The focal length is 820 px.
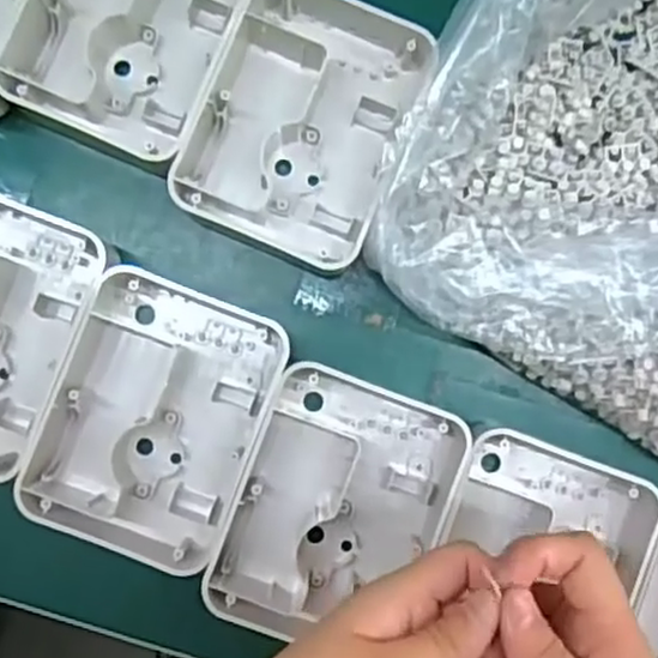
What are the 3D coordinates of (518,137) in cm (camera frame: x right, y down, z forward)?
(9.4, -9.5, 40.5)

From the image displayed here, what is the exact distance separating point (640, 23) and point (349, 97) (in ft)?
0.52

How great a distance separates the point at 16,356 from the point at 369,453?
0.615ft

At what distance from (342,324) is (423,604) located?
0.18 metres

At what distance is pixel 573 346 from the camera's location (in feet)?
1.32

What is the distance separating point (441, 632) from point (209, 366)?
197 millimetres

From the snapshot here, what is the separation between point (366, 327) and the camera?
0.44m

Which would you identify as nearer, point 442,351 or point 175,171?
point 175,171

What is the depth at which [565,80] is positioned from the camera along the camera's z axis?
0.42 metres

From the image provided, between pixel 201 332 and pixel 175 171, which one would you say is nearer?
pixel 175 171

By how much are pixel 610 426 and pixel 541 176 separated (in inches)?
5.26

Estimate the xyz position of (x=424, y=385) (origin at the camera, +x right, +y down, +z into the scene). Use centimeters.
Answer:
(5.1, 3.0, 43.8)

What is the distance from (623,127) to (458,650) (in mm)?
276

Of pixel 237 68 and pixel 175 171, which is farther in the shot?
pixel 237 68

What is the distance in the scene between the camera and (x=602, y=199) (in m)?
0.40

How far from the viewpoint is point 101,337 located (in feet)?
1.39

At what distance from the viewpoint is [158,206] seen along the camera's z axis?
434mm

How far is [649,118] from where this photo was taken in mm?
418

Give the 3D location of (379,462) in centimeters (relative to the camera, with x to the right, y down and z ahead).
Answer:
(2.6, 6.9, 42.7)

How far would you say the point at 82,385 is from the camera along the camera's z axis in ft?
1.38

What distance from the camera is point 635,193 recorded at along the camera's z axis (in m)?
0.41
